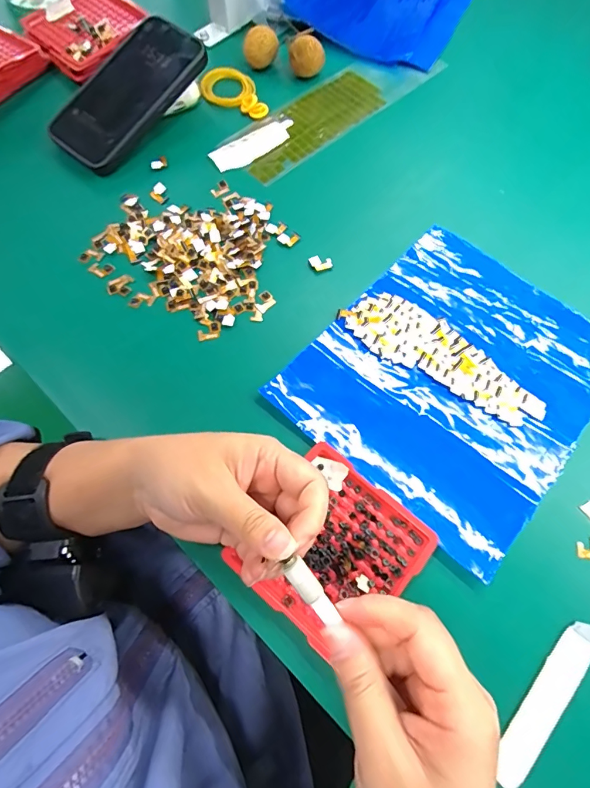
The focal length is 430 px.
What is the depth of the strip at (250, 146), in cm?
42.2
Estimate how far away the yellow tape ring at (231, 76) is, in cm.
44.7
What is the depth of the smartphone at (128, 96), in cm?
39.7
